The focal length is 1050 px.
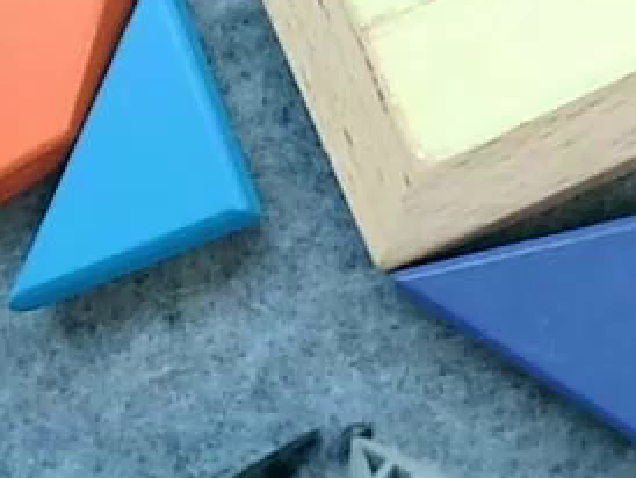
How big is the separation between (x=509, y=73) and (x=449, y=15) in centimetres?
1.1

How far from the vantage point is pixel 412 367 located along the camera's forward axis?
132 mm

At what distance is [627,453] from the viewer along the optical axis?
12.5cm

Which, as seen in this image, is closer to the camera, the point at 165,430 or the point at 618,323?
the point at 618,323

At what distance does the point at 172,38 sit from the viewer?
0.137 metres

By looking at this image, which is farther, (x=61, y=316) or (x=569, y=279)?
(x=61, y=316)

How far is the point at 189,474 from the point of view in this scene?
0.451 feet

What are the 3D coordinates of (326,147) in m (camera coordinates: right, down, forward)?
(0.001, -0.011, 0.130)

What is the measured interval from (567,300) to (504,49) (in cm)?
3.3

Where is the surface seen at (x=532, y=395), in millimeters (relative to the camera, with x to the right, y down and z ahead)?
(27, 20, 128)

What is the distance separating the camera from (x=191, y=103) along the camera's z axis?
0.442 ft

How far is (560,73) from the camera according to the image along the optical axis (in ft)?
0.419

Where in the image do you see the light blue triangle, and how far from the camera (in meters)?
(140,156), 0.135 meters

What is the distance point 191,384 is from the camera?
0.139m

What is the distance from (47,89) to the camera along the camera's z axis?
13.9 cm

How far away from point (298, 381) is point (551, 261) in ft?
0.121

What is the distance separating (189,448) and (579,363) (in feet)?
0.173

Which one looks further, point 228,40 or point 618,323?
point 228,40
